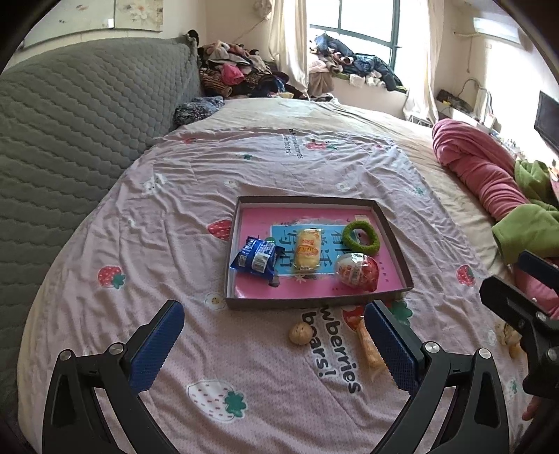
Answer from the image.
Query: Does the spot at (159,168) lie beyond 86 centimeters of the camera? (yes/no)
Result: no
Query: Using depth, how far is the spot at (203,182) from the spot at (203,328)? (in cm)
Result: Looks like 36.5 centimeters.
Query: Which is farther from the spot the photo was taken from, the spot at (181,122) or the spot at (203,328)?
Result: That's the spot at (181,122).
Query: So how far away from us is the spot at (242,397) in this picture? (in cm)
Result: Looks like 21.7 centimeters.
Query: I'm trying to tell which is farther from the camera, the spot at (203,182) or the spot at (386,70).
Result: The more distant is the spot at (386,70).
